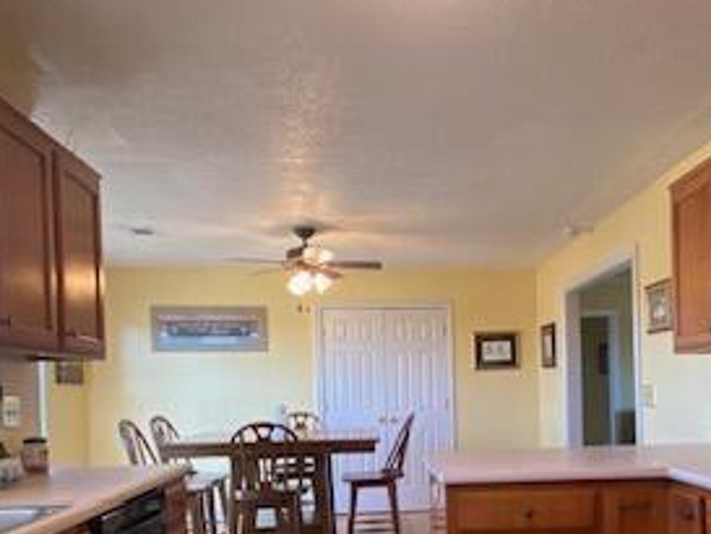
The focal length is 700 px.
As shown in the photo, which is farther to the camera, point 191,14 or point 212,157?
point 212,157

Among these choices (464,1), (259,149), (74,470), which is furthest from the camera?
(259,149)

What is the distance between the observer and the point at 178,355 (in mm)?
6462

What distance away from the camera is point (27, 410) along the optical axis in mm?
2974

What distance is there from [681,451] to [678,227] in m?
0.93

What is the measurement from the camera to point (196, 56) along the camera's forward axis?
2.60 metres

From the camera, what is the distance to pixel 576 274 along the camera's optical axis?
17.2ft

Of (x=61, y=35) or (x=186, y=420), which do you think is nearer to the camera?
(x=61, y=35)

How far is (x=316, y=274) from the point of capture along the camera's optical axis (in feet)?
15.7

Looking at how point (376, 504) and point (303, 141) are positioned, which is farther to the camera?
point (376, 504)

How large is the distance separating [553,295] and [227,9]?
4.33 m

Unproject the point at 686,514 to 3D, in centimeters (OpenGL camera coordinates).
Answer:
(109, -81, -207)

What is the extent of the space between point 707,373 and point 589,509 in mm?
1335

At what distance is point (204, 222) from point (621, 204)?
2.68 m

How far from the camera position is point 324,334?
645 centimetres

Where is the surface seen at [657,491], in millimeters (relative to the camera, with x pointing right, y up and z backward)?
(1048, -774, -2207)

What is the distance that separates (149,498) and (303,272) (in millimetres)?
2480

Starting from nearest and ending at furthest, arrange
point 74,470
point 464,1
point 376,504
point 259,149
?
point 464,1, point 74,470, point 259,149, point 376,504

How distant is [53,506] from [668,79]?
2.49 metres

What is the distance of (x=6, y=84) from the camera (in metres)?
2.85

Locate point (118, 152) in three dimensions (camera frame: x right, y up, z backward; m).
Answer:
(-1.06, 0.48, -3.59)

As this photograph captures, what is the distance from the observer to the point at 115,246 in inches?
225

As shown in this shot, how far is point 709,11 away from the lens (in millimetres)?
2170
